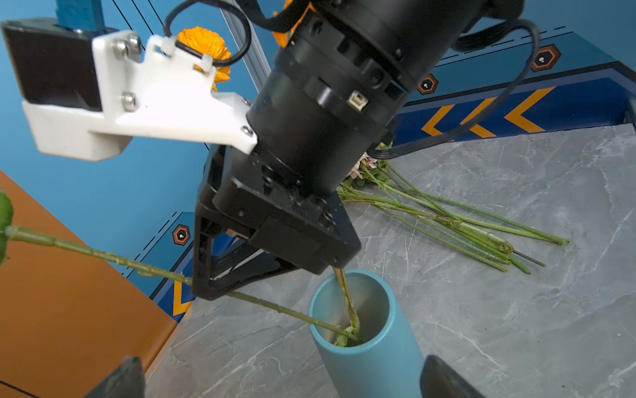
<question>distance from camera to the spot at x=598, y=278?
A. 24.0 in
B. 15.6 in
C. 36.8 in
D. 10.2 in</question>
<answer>B</answer>
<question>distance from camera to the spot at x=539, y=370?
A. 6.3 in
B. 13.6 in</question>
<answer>B</answer>
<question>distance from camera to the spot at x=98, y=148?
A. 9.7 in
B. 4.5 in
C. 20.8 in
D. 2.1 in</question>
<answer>B</answer>
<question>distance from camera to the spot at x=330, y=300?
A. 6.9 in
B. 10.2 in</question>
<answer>B</answer>
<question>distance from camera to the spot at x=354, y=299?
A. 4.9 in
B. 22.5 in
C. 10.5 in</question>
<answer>C</answer>
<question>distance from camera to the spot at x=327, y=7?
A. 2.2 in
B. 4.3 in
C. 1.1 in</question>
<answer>B</answer>
